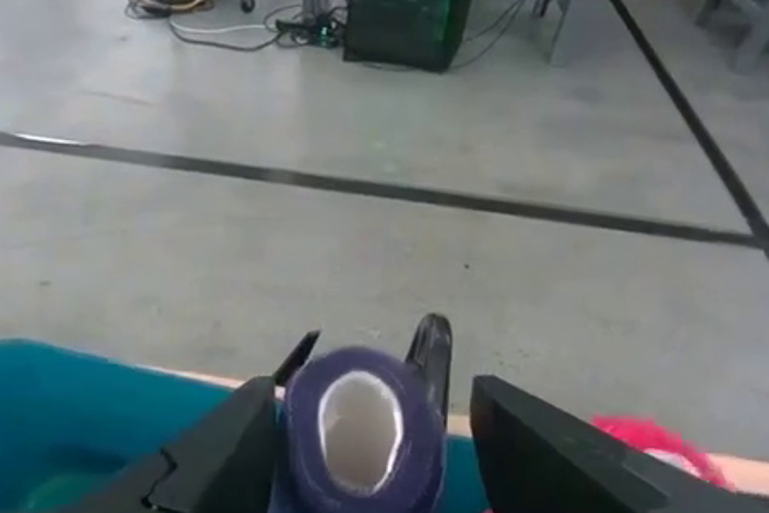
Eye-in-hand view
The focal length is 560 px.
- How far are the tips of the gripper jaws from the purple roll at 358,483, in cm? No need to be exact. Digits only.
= 2
